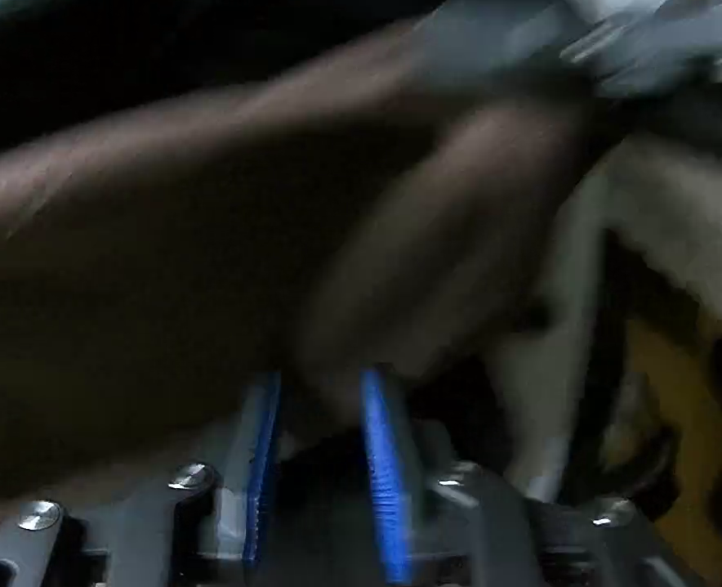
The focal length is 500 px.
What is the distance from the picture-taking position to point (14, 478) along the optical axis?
10.1 cm

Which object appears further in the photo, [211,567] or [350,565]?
[350,565]

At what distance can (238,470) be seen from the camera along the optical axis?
3.34 inches

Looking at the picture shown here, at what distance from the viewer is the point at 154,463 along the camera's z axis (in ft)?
0.386

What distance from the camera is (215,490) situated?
79 millimetres

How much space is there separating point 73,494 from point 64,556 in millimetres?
57

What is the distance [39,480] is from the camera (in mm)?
104

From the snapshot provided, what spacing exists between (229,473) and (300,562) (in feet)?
0.228

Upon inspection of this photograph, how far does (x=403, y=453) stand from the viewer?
0.090 meters

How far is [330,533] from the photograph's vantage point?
140 mm

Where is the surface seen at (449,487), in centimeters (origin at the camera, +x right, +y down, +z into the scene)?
(1.5, 3.3, 8.1)

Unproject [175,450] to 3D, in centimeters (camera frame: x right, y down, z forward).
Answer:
(-4.7, 4.2, 12.0)

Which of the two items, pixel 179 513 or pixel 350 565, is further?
pixel 350 565

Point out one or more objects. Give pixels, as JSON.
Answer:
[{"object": "brown garment", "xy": [87, 264]}]

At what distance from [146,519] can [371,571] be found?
3.67 inches

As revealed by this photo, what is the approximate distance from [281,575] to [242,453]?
6.8 cm

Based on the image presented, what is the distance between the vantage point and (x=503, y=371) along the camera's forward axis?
0.175m
